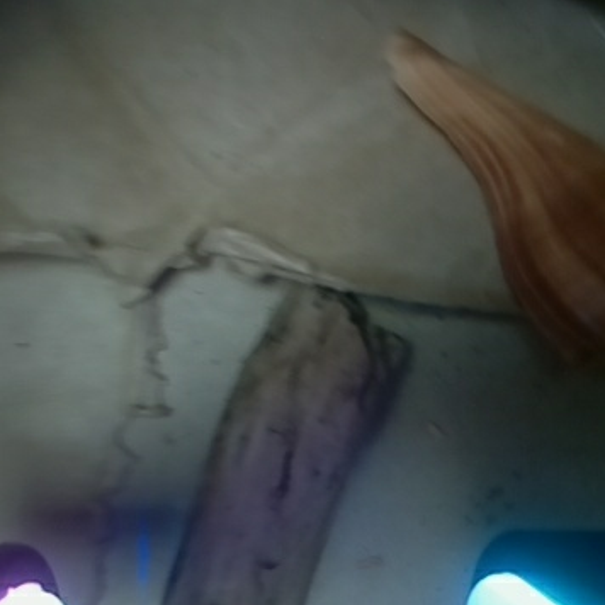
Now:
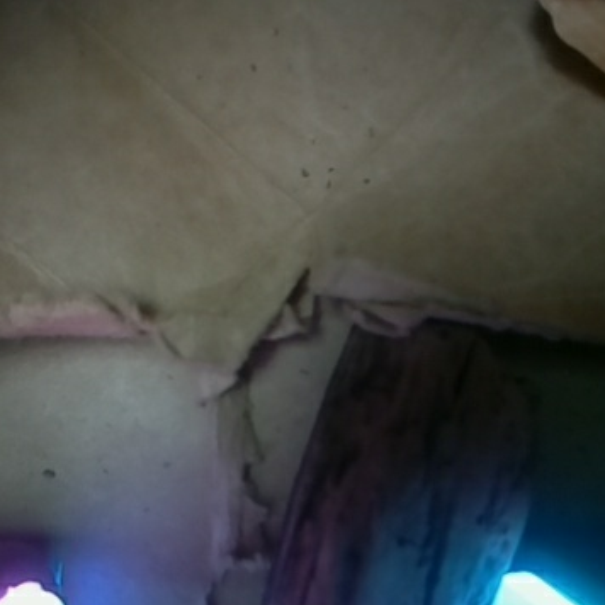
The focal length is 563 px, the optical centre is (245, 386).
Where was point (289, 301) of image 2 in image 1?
[189, 245]
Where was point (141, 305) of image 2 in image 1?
[91, 238]
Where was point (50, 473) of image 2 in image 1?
[24, 345]
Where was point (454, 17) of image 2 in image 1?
[338, 48]
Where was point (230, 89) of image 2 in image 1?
[171, 90]
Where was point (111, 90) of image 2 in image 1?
[87, 85]
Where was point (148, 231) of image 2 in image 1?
[101, 189]
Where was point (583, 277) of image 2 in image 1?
[385, 248]
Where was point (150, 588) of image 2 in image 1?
[83, 425]
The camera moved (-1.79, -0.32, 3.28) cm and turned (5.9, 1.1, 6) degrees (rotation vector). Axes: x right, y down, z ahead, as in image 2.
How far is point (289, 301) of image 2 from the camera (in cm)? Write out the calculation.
In image 1: (189, 245)
Lens distortion: small
Corrected for the turn = (189, 245) rotated by (-5.9, -1.1, -6) degrees = (168, 312)
Parallax in x = 168 - 289 = -121 px
Pixels from centre = 168 - 245 = -77 px
Depth = (focal length * move right - pixels from centre * move ahead) / parallax = (563 * (-1.79) - (-77) * 3.28) / (-121) = (-1007.77 - (-252.56)) / (-121) = -755.21 / (-121) = 6.2 cm
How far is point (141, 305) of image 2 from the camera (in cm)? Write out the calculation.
In image 1: (91, 238)
Lens distortion: small
Corrected for the turn = (91, 238) rotated by (-5.9, -1.1, -6) degrees = (71, 315)
Parallax in x = 71 - 141 = -70 px
Pixels from centre = 71 - 245 = -174 px
Depth = (focal length * move right - pixels from centre * move ahead) / parallax = (563 * (-1.79) - (-174) * 3.28) / (-70) = (-1007.77 - (-570.72)) / (-70) = -437.05 / (-70) = 6.2 cm
